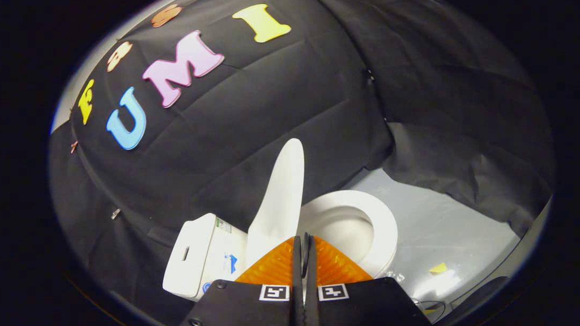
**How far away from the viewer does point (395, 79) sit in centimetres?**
57.2 cm.

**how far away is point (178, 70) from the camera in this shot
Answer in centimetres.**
54.7 cm.

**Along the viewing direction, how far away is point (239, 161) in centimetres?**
78.4 cm.

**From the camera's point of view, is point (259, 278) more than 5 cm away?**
Yes.

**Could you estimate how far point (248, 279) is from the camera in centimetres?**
7.5 cm.

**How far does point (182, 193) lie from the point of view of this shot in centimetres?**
82.7 cm.

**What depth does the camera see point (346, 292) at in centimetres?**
5.5 cm.

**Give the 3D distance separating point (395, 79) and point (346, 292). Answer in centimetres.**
82.6 cm.

